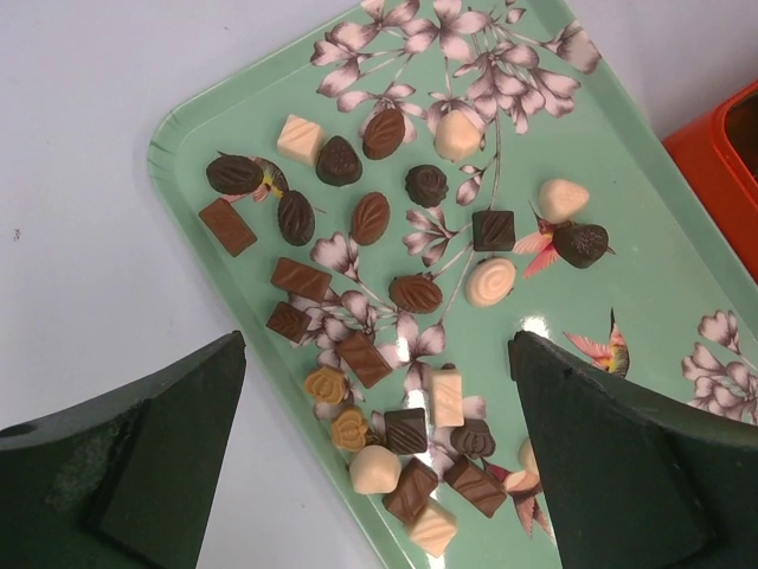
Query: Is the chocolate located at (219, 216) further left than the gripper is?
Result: yes
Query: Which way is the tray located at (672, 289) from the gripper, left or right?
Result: right
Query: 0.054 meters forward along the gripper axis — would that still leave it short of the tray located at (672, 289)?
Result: yes
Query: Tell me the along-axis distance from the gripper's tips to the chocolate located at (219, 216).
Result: ~14.5 centimeters
